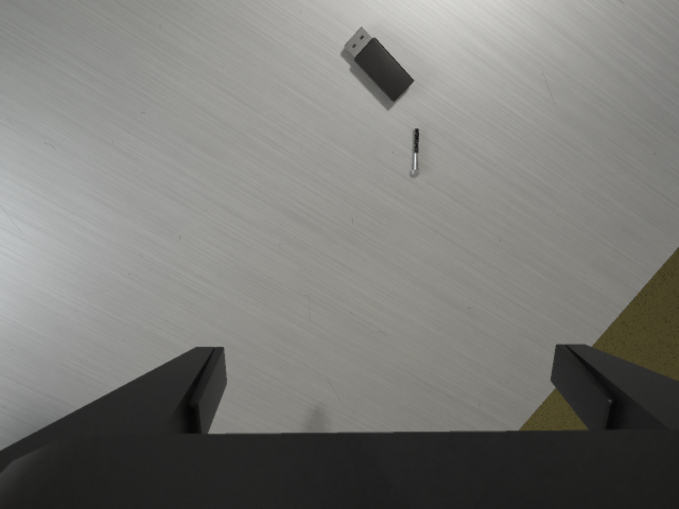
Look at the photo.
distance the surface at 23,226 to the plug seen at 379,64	25 centimetres
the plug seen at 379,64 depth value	26 centimetres
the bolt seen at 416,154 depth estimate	29 centimetres
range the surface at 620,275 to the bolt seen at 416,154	16 centimetres
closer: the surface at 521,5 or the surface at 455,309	the surface at 521,5
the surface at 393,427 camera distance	35 centimetres
